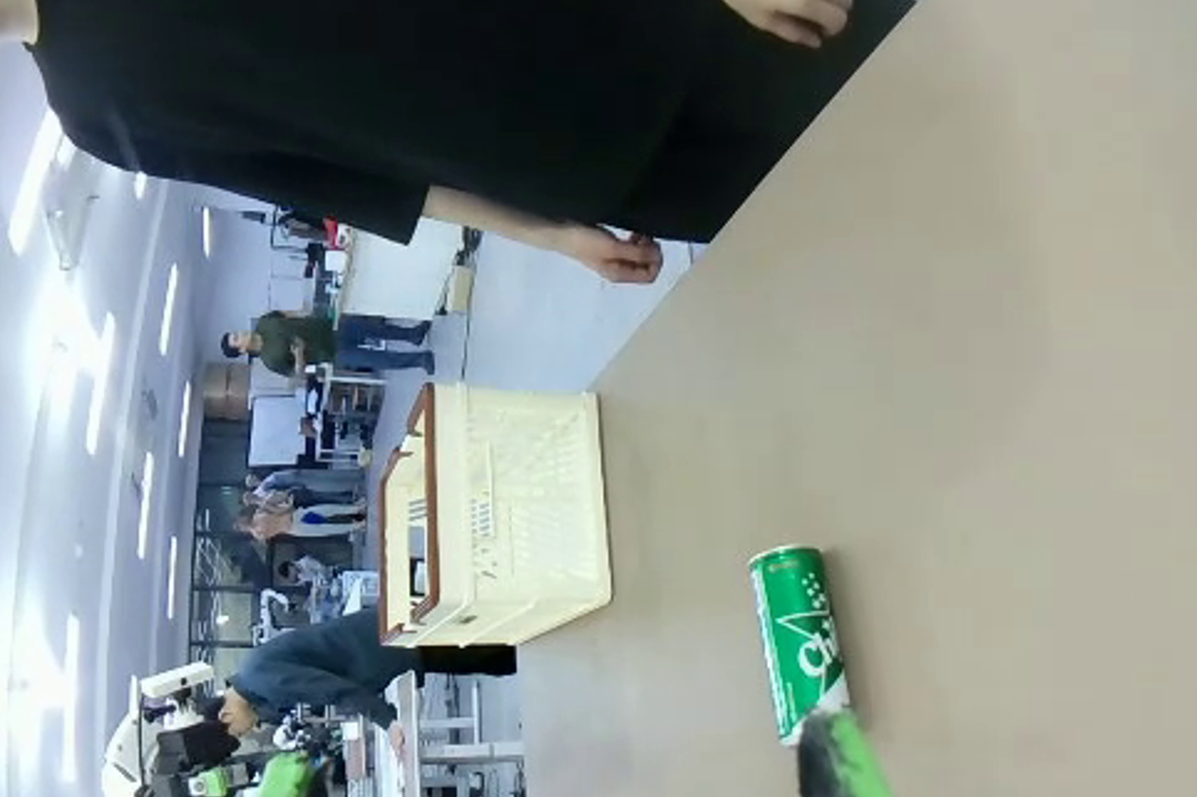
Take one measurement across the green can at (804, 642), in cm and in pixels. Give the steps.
Real size ≈ 4.7 cm
Edge pixels: (766, 649), (834, 637)
Apparent size = √((834 − 766)² + (649 − 637)²) = 69 px
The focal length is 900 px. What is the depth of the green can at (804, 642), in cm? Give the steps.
Distance from the camera = focal length × real size / apparent size = 900 × 4.7 / 69 = 61.3 cm
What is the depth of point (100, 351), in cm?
431.6
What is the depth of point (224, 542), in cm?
514.7
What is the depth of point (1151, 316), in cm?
36.3
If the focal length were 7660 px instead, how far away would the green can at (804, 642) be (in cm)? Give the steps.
Distance from the camera = focal length × real size / apparent size = 7660 × 4.7 / 69 = 521.8 cm
